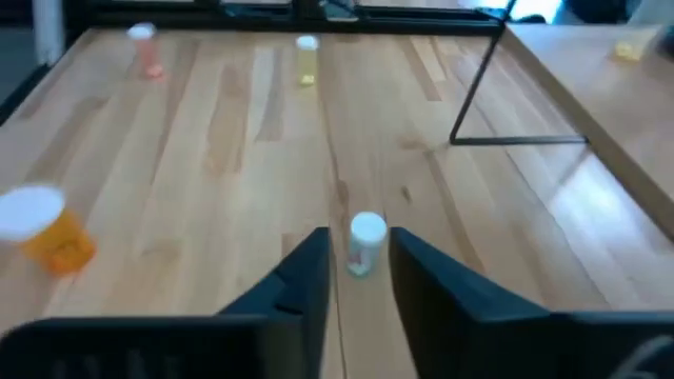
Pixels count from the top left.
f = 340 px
In which direction, rightward or leftward from the camera, would a sideways sweep of the white cap seen at x=34, y=203 bring it into contact with the bottle seen at x=369, y=226? Answer: Rightward
If a pan meant to centre the white cap seen at x=34, y=203 went the wrong way, which edge of the view would the white cap seen at x=34, y=203 drift toward, left or right? Answer: Left
